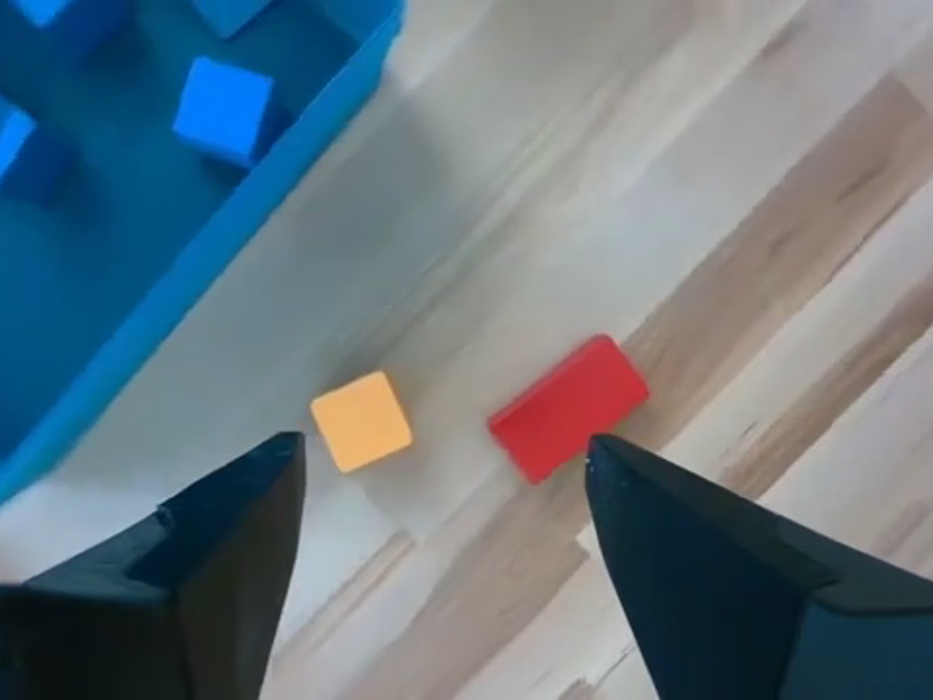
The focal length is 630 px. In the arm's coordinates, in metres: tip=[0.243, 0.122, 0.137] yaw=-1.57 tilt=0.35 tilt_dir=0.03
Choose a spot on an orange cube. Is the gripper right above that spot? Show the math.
Orange cube: pixel (360, 420)
Going straight down, the gripper lands at: (431, 402)
Offset right in the image ≈ -0.027 m
Offset up in the image ≈ -0.005 m
Image right, in the arm's axes = (cos(yaw), sin(yaw)) = (cos(-1.57), sin(-1.57)) = (0.001, -1.000)
Image up, in the arm's axes = (-sin(yaw), cos(yaw)) = (1.000, 0.001)
Move = offset right × image right + offset up × image up = -0.027 × (0.001, -1.000) + (-0.005) × (1.000, 0.001) = (-0.005, 0.027) m
New position = tip + move = (0.243, 0.122) + (-0.005, 0.027) = (0.238, 0.149) m
Length of the move = √((-0.005)² + 0.027²) = 0.027 m
Lined up (within 0.02 m)? 0.027 ≥ 0.02, so no
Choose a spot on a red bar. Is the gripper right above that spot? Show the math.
Red bar: pixel (570, 407)
Going straight down, the gripper lands at: (431, 402)
Offset right in the image ≈ 0.054 m
Offset up in the image ≈ -0.001 m
Image right, in the arm's axes = (cos(yaw), sin(yaw)) = (cos(-1.57), sin(-1.57)) = (0.001, -1.000)
Image up, in the arm's axes = (-sin(yaw), cos(yaw)) = (1.000, 0.001)
Move = offset right × image right + offset up × image up = 0.054 × (0.001, -1.000) + (-0.001) × (1.000, 0.001) = (-0.001, -0.054) m
New position = tip + move = (0.243, 0.122) + (-0.001, -0.054) = (0.242, 0.068) m
Length of the move = √((-0.001)² + (-0.054)²) = 0.054 m
Lined up (within 0.02 m)? 0.054 ≥ 0.02, so no
